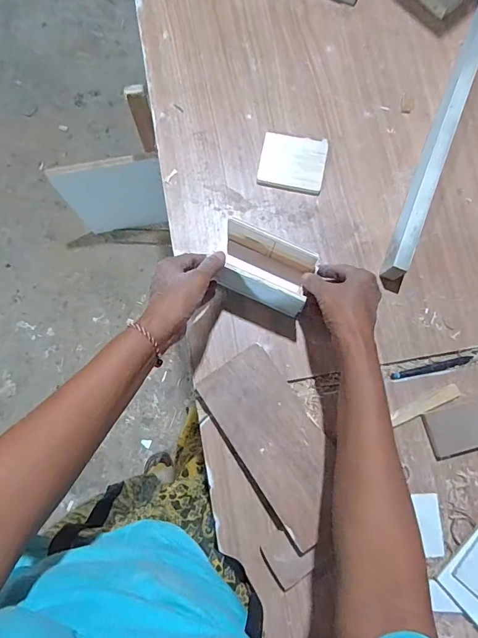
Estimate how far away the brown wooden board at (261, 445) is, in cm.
45.1
